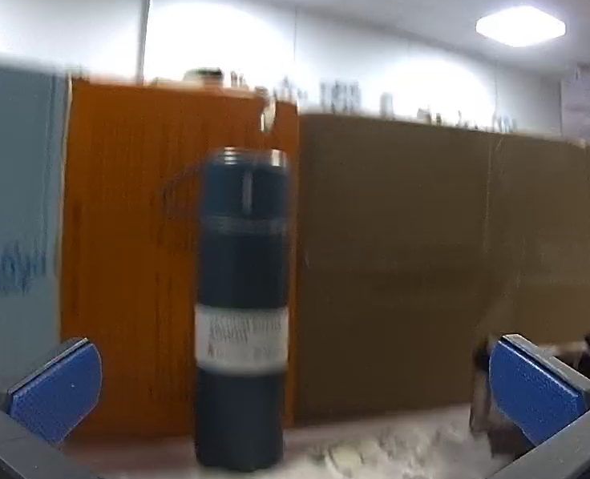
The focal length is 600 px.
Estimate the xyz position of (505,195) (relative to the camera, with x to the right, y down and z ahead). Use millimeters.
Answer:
(209, -42, 571)

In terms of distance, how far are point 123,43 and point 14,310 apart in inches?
149.76

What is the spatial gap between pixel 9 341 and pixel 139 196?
14.3 centimetres

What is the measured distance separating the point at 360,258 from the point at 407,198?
2.81 inches

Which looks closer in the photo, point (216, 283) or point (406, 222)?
point (216, 283)

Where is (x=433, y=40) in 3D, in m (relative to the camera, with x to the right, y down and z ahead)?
(1.195, -1.705, 4.875)

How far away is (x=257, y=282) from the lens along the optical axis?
40.1 cm

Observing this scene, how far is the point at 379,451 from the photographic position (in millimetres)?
423

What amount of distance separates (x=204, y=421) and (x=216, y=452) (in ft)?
0.077

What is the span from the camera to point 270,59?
4224 mm

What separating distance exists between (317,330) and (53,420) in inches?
15.92

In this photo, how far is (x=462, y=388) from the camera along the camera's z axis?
55.7 cm

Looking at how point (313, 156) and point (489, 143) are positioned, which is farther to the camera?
point (489, 143)

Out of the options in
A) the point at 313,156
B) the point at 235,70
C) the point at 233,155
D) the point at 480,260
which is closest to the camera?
the point at 233,155

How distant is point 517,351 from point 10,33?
13.258 feet

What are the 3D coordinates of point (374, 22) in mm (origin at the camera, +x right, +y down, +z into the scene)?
(642, -1733, 4566)

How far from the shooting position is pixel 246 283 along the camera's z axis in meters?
0.398

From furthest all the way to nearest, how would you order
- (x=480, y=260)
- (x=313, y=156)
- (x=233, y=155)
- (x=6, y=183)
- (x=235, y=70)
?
(x=235, y=70), (x=480, y=260), (x=313, y=156), (x=233, y=155), (x=6, y=183)

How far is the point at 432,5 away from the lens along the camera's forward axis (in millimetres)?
4147

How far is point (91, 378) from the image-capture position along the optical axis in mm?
127

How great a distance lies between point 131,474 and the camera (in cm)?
37.7

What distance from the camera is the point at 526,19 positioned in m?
4.199

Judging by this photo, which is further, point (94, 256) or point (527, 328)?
point (527, 328)
